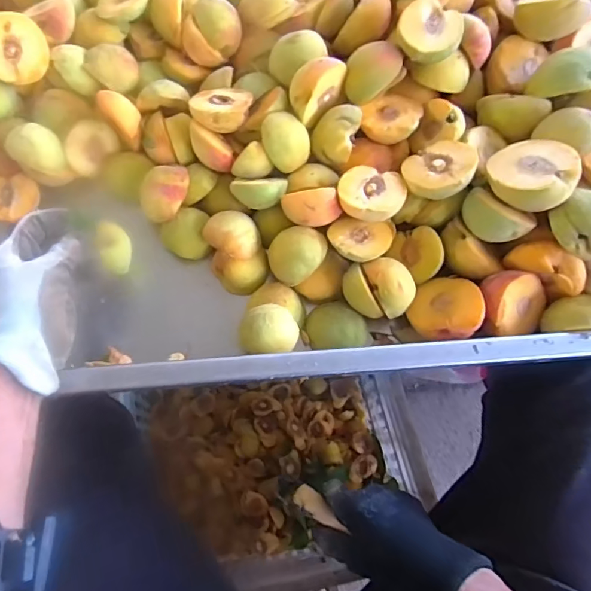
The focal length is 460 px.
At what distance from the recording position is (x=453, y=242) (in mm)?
464

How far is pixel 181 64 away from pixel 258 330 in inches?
12.04

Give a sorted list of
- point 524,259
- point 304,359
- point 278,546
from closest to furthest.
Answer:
point 304,359, point 524,259, point 278,546

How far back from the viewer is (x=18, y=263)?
13.51 inches

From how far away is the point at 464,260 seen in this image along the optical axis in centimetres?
46.0

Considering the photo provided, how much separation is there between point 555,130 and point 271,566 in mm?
582

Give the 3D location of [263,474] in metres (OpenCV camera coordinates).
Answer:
(-0.048, 0.239, 0.626)

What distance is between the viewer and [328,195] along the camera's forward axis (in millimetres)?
435

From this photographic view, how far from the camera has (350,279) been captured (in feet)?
1.465

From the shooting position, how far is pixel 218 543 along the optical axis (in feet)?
2.038

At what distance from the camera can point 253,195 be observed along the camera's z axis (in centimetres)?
45.2

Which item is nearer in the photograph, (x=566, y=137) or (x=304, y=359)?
(x=304, y=359)

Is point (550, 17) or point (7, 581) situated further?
point (550, 17)

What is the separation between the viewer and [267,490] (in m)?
0.624

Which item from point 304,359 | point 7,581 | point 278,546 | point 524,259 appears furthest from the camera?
point 278,546

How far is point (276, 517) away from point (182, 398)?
217 mm

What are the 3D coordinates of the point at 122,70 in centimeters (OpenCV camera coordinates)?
(-18.3, -23.5, 45.9)

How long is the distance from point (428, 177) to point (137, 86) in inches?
12.51

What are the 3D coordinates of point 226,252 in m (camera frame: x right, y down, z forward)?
(-0.070, -0.041, 0.444)

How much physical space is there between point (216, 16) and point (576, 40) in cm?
37.2

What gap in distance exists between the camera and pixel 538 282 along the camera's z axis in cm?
44.9

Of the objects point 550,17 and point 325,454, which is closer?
point 550,17

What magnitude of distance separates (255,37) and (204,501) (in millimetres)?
582
